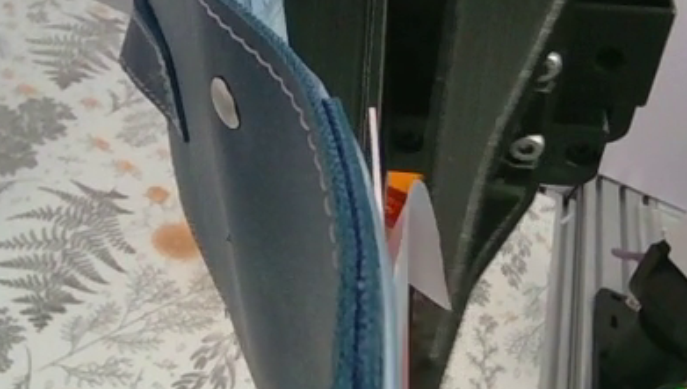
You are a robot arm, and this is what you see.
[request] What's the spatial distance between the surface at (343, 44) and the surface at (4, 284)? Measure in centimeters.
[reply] 48.4 cm
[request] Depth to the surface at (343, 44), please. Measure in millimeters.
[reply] 129 mm
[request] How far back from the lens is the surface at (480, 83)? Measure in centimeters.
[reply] 12.4 cm
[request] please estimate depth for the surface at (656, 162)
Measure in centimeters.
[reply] 87.9 cm
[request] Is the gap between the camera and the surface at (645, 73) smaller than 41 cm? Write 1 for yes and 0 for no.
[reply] 1
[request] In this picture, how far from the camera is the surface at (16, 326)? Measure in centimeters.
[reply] 51.6 cm
